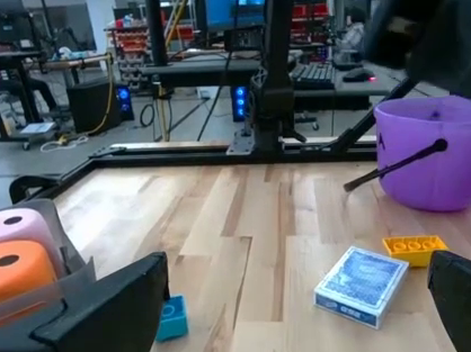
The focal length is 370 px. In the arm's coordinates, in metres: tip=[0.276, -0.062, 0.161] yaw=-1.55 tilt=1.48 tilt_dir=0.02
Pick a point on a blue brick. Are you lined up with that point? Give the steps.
Blue brick: at (172, 318)
Spot straight below the gripper: below the image
Gap right in the image ≈ -0.101 m
Gap up in the image ≈ 0.156 m
Image right, in the arm's axes = (cos(yaw), sin(yaw)) = (cos(-1.55), sin(-1.55)) = (0.021, -1.000)
Image up, in the arm's axes = (-sin(yaw), cos(yaw)) = (1.000, 0.021)
Move = gap right × image right + gap up × image up = -0.101 × (0.021, -1.000) + 0.156 × (1.000, 0.021) = (0.154, 0.104) m
Goal = tip + move = (0.276, -0.062) + (0.154, 0.104) = (0.430, 0.042) m
Length of the move = √(0.154² + 0.104²) = 0.186 m
Lined up (within 0.02 m)? 0.186 ≥ 0.02, so no
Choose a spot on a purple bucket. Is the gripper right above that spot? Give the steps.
Purple bucket: at (438, 183)
Spot straight below the gripper: below the image
Gap right in the image ≈ 0.211 m
Gap up in the image ≈ 0.358 m
Image right, in the arm's axes = (cos(yaw), sin(yaw)) = (cos(-1.55), sin(-1.55)) = (0.021, -1.000)
Image up, in the arm's axes = (-sin(yaw), cos(yaw)) = (1.000, 0.021)
Move = gap right × image right + gap up × image up = 0.211 × (0.021, -1.000) + 0.358 × (1.000, 0.021) = (0.362, -0.203) m
Goal = tip + move = (0.276, -0.062) + (0.362, -0.203) = (0.638, -0.265) m
Length of the move = √(0.362² + (-0.203)²) = 0.415 m
Lined up (within 0.02 m)? 0.415 ≥ 0.02, so no
